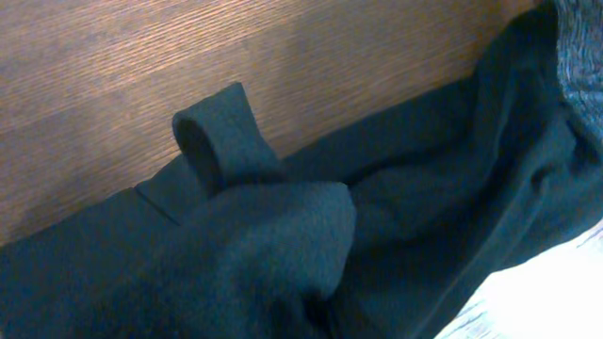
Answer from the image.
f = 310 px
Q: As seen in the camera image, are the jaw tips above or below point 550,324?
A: above
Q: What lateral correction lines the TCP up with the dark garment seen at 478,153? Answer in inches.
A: right 5.0 in
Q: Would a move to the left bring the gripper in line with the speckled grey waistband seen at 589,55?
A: no
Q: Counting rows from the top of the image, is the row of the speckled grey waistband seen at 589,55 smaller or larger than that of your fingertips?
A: smaller
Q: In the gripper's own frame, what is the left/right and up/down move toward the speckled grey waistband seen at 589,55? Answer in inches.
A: right 8.1 in, then up 2.0 in
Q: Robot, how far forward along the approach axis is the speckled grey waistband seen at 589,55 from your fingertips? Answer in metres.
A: 0.162 m
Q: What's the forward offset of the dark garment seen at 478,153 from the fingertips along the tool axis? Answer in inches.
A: 5.3 in
